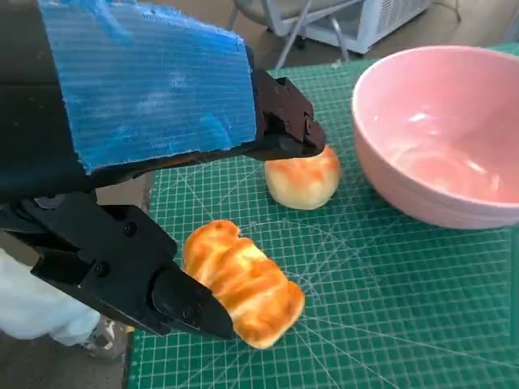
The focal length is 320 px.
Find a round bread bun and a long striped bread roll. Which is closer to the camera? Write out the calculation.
Round bread bun: at (304, 181), depth ≈ 29.5 cm
Long striped bread roll: at (243, 282), depth ≈ 24.0 cm
Comparison: 24.0 < 29.5
Closer to the camera: long striped bread roll
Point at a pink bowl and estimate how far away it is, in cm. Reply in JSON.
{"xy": [442, 134], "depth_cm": 34.9}
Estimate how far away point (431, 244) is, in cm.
29.3
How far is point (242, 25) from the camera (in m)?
1.768
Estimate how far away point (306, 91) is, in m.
0.437
